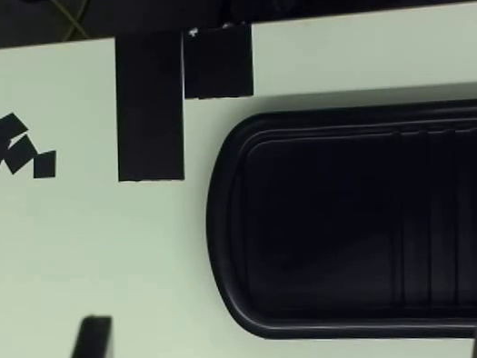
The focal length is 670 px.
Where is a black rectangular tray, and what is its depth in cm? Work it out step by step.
Position in the image: (409, 219)
Endpoints: (414, 104), (415, 336)
Span in the image = sqrt((415 - 414)^2 + (336 - 104)^2) = 232 px
Physical span ≈ 14.9 cm
Depth = focal length * physical span / span in the image = 670 * 14.9 / 232 = 43.0 cm
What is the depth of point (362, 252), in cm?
45.8
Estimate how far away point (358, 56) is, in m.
0.449
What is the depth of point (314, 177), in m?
0.459
